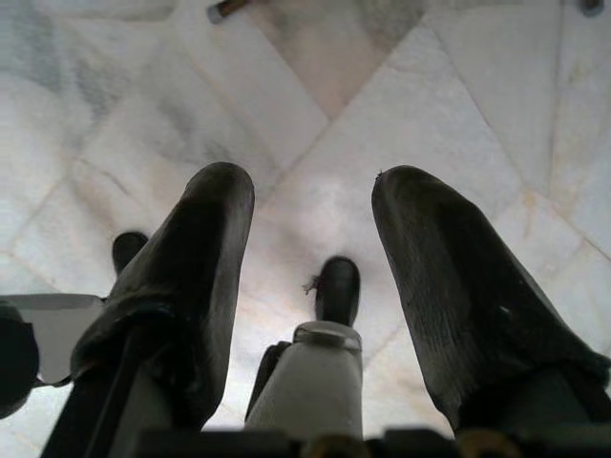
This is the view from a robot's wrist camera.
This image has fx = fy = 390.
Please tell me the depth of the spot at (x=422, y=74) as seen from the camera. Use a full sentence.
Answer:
In this image, the depth of the spot at (x=422, y=74) is roughly 0.628 metres.
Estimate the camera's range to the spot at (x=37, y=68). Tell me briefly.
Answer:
The depth of the spot at (x=37, y=68) is 0.625 metres.
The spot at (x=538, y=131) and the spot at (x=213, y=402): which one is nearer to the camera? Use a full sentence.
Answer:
For the spot at (x=538, y=131) versus the spot at (x=213, y=402), closer to the camera is the spot at (x=213, y=402).
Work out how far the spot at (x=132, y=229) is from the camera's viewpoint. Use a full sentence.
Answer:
The camera sees the spot at (x=132, y=229) at a depth of 0.639 metres.
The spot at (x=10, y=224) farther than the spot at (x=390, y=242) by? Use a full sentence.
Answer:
In this image, the spot at (x=10, y=224) is behind the spot at (x=390, y=242) by roughly 0.548 metres.
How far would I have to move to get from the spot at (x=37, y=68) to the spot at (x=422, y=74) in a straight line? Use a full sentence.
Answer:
The spot at (x=37, y=68) and the spot at (x=422, y=74) are 0.625 metres apart.
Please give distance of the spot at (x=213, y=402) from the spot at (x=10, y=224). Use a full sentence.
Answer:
The direct distance between the spot at (x=213, y=402) and the spot at (x=10, y=224) works out to 0.723 metres.
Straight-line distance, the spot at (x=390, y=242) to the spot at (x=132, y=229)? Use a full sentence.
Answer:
A straight line from the spot at (x=390, y=242) to the spot at (x=132, y=229) would be 0.632 metres long.
